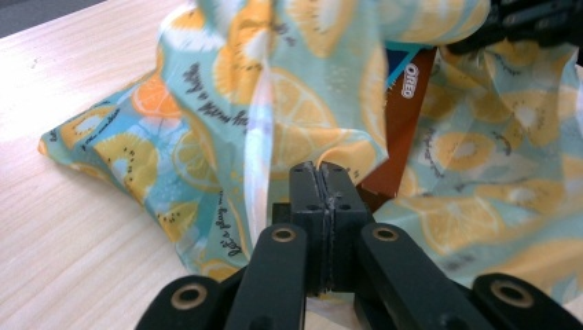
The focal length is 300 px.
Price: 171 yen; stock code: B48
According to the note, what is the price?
The price is 171 yen.
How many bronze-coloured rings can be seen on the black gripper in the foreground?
Four rings
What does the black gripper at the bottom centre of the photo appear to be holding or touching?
It appears to be gripping or touching the light blue fabric printed with fruit.
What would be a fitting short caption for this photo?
Oreo box inside a fruit-print bag
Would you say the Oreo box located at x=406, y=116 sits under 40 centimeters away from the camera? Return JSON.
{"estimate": true}
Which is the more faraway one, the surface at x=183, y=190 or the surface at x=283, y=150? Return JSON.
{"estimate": "surface at x=183, y=190"}
